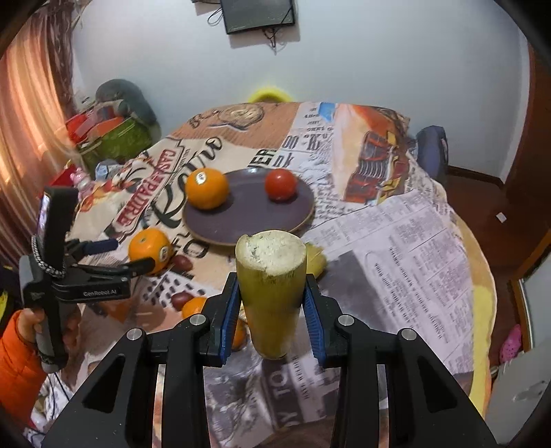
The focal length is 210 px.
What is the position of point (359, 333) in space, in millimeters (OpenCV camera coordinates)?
(33, 39, 67)

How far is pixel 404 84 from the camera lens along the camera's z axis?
34.40 inches

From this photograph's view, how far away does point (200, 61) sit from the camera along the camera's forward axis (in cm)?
99.2

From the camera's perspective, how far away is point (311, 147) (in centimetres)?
43.6

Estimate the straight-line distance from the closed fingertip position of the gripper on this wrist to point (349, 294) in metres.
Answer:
0.118

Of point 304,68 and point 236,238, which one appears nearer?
point 236,238

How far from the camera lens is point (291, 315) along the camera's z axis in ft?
0.363

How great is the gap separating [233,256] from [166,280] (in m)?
0.092

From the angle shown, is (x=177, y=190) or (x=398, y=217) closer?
(x=398, y=217)

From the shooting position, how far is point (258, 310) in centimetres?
10.4

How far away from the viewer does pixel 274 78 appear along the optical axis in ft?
3.452

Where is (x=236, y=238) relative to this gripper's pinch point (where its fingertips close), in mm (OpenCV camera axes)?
(-42, -23, 129)

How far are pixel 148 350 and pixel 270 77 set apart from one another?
4.499ft

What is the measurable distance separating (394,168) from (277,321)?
1.191 ft

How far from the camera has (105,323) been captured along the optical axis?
0.190 metres

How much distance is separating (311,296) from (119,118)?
1706mm

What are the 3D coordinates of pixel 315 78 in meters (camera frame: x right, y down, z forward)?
(0.272, -0.877, 1.008)

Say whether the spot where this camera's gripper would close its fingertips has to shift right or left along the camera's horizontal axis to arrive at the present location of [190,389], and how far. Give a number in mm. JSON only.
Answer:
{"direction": "left", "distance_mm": 23}

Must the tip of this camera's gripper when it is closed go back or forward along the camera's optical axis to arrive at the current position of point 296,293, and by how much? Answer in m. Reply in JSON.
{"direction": "back", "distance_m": 0.029}

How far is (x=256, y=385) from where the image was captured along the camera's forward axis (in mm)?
151

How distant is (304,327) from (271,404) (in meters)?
0.083

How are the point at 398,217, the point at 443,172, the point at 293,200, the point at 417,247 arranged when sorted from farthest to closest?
the point at 443,172, the point at 293,200, the point at 398,217, the point at 417,247

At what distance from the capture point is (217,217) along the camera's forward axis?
0.304m

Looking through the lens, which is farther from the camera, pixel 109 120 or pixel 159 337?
pixel 109 120

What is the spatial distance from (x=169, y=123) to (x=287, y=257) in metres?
1.672

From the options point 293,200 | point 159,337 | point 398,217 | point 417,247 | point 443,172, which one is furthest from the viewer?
point 443,172

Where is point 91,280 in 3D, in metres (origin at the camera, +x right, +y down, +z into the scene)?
(-0.161, 0.047, 0.138)
